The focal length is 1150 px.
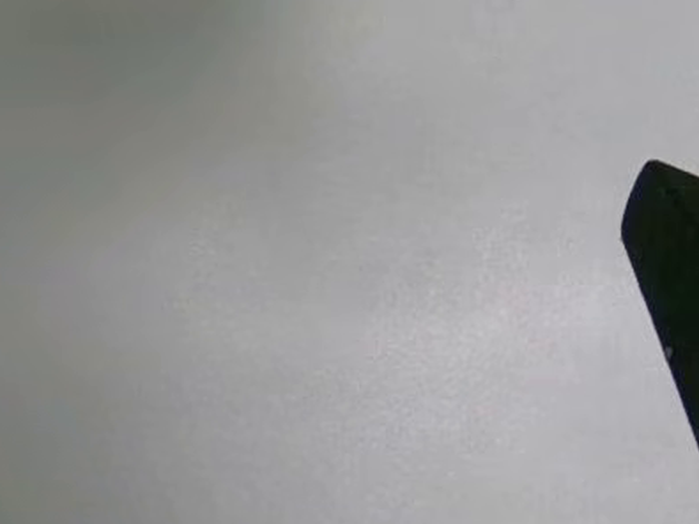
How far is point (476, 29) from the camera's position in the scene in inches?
9.96

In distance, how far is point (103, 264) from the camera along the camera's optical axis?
252 millimetres

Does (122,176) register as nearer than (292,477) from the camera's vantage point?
Yes

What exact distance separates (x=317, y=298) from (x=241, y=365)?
0.075ft

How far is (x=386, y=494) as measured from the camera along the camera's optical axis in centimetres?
27.4

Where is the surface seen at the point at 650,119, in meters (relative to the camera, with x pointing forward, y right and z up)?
(0.262, 0.061, 0.030)

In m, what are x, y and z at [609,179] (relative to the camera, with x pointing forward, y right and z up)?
(0.264, 0.053, 0.018)

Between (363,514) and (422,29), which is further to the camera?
(363,514)

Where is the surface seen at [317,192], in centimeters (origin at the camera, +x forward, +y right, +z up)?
(25.6, -0.8, 1.5)

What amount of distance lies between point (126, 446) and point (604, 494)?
109 millimetres

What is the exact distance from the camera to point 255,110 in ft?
0.820

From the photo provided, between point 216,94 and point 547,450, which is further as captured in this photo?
point 547,450

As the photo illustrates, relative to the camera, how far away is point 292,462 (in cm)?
26.9

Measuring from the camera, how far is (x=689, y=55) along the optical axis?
10.26 inches

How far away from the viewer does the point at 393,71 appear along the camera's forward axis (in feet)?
0.828

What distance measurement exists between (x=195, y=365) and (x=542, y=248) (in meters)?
0.080

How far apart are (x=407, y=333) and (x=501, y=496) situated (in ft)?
0.147

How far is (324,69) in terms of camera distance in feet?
0.821

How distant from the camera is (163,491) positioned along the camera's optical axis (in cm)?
26.6

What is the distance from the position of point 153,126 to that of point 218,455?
0.255ft

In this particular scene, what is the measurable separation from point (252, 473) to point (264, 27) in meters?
0.101
